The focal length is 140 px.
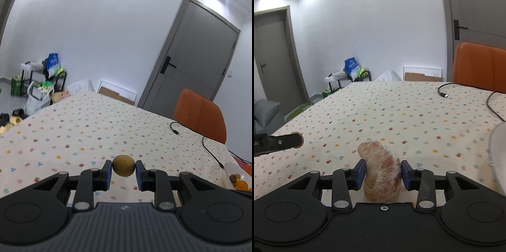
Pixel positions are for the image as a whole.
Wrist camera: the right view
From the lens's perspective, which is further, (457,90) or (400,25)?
(400,25)

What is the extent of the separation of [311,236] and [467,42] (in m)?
0.681

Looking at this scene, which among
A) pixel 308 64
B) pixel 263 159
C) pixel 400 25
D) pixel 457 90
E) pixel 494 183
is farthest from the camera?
pixel 308 64

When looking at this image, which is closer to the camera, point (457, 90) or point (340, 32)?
point (457, 90)

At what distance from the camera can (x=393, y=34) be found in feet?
4.768

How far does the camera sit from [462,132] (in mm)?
225

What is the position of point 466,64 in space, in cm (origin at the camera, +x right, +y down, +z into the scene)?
(32.3, -23.4, 43.8)

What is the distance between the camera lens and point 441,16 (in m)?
1.094

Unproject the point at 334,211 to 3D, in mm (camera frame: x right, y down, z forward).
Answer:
(-19, 36, 52)

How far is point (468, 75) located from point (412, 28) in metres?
1.259

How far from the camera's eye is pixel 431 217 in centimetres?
4.7

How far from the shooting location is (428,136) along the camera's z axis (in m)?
0.233

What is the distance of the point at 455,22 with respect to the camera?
104.9 cm

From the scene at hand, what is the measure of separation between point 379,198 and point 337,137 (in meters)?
0.178

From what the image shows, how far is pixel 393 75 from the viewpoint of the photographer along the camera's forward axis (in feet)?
5.731

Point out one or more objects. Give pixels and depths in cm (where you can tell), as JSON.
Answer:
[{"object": "orange chair", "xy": [492, 66], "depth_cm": 44.4}, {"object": "white bowl", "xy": [500, 147], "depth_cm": 15.0}, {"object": "black cable", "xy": [487, 103]}]

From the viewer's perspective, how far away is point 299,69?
7.185ft

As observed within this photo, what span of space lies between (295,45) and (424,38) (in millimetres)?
2161
